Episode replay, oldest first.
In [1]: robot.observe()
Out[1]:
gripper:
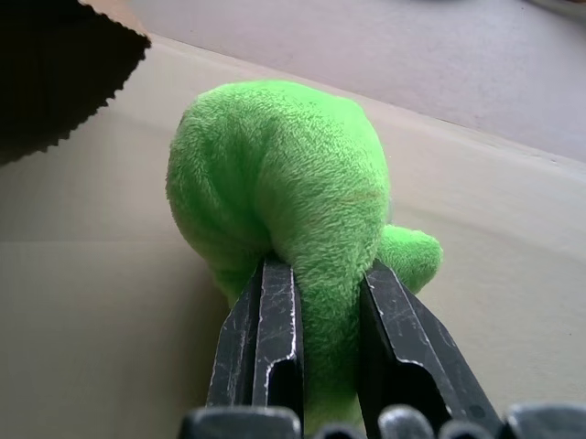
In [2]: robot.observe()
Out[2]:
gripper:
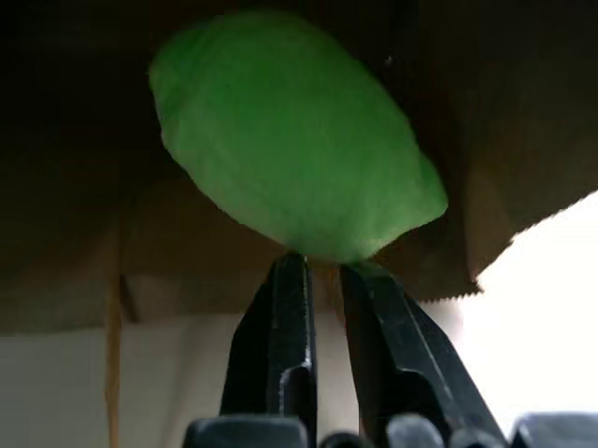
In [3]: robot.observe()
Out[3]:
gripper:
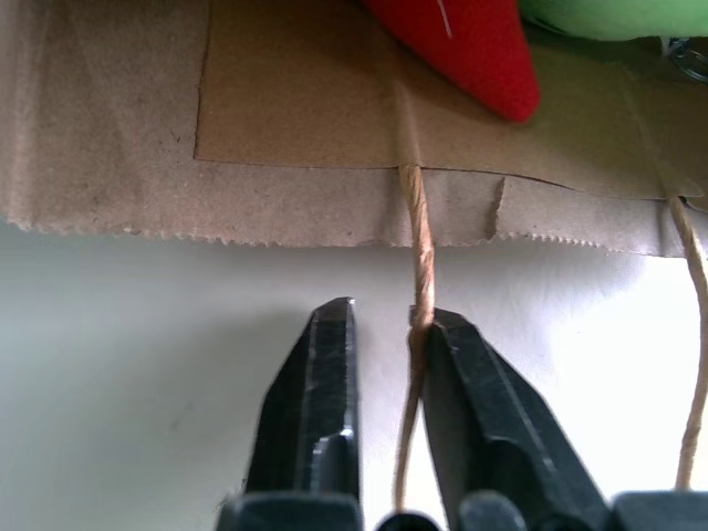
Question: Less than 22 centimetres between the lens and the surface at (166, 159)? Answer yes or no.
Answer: Yes.

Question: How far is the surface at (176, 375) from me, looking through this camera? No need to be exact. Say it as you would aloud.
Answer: Ten centimetres.

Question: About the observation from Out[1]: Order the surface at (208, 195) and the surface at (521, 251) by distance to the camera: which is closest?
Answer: The surface at (208, 195).

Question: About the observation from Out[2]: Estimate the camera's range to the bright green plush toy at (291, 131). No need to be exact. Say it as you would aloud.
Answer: Nine centimetres.

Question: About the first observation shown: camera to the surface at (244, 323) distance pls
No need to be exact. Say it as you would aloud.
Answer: Six centimetres.

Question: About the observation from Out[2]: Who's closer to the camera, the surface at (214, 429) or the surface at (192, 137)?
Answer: The surface at (214, 429).

